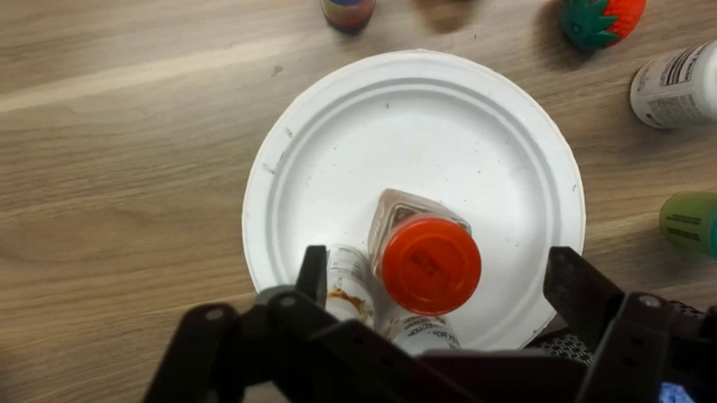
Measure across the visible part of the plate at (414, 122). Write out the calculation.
Real span ≈ 21.2 cm
Edges: (261, 146), (583, 236)
Span in pixels = sqrt((583 - 261)^2 + (236 - 146)^2) = 334 px
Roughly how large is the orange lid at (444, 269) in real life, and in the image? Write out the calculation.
Real span ≈ 4.3 cm
Edges: (383, 252), (478, 279)
Span in pixels = sqrt((478 - 383)^2 + (279 - 252)^2) = 99 px
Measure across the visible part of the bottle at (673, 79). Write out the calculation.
Real span ≈ 4.4 cm
Edges: (673, 52), (673, 127)
Span in pixels = 127 - 52 = 75 px
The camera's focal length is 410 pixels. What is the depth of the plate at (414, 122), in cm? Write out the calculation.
Depth = focal length * real span / span in pixels = 410 * 21.2 / 334 = 26.0 cm
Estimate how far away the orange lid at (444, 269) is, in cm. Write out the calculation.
Depth = focal length * real span / span in pixels = 410 * 4.3 / 99 = 17.8 cm
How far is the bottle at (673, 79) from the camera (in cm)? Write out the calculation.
Depth = focal length * real span / span in pixels = 410 * 4.4 / 75 = 24.1 cm
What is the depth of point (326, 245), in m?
0.28
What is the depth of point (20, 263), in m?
0.28
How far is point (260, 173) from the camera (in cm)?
25.8
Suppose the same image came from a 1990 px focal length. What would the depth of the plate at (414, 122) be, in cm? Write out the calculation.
Depth = focal length * real span / span in pixels = 1990 * 21.2 / 334 = 126.3 cm
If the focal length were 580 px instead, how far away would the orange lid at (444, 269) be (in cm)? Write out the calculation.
Depth = focal length * real span / span in pixels = 580 * 4.3 / 99 = 25.2 cm
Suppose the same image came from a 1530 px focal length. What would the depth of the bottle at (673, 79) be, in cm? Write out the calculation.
Depth = focal length * real span / span in pixels = 1530 * 4.4 / 75 = 89.8 cm
